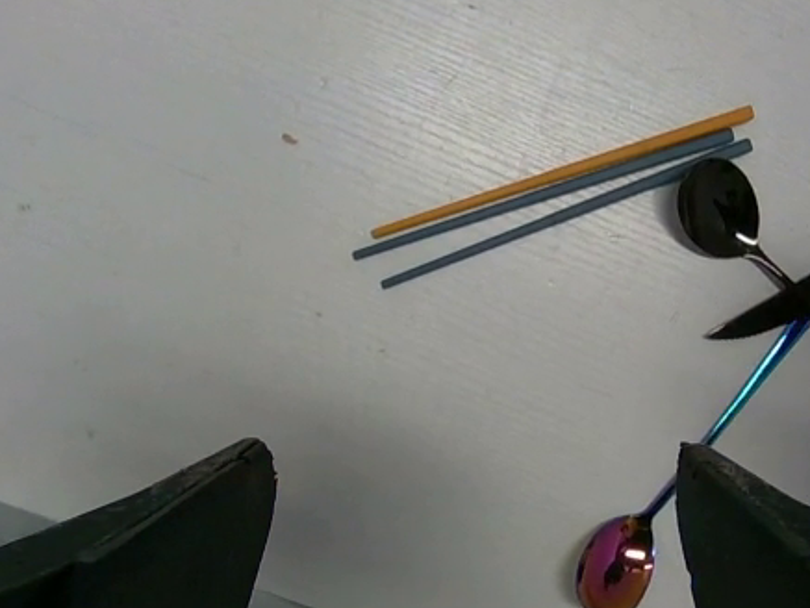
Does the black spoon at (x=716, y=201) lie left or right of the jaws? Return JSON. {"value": "right"}
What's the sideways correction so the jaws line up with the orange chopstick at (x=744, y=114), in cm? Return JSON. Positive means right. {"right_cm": 12.1}
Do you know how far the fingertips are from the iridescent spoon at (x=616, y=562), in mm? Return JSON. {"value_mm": 223}
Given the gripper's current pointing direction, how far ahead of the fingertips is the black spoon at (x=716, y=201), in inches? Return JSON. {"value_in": 7.6}
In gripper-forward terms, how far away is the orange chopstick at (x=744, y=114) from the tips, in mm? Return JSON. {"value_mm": 233}
